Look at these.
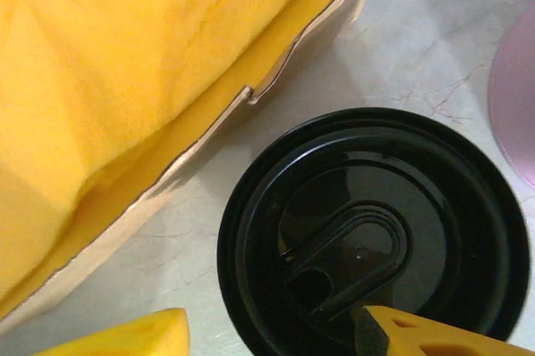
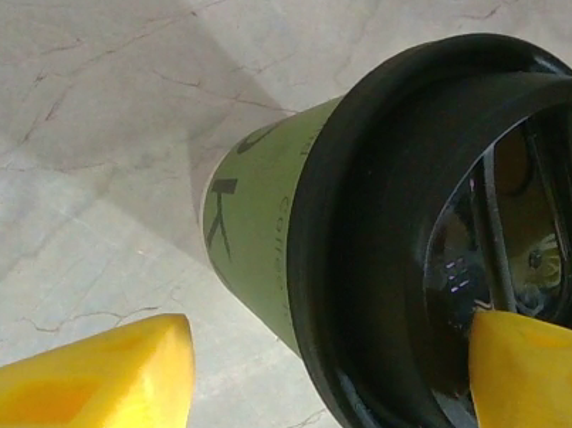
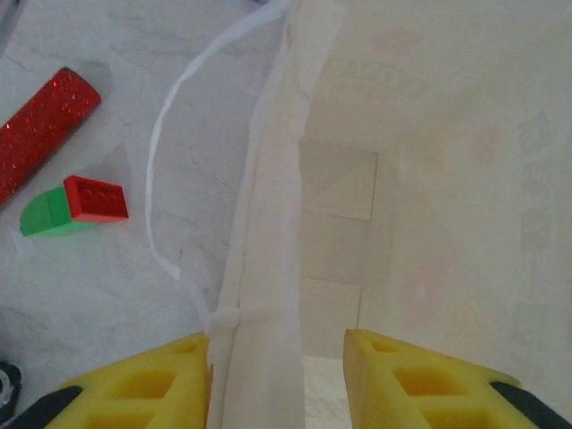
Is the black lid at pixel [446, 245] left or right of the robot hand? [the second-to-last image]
Right.

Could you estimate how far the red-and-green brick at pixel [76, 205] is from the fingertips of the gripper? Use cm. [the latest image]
Approximately 24.0 centimeters.

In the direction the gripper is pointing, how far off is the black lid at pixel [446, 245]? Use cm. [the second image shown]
Approximately 1.0 centimeters.

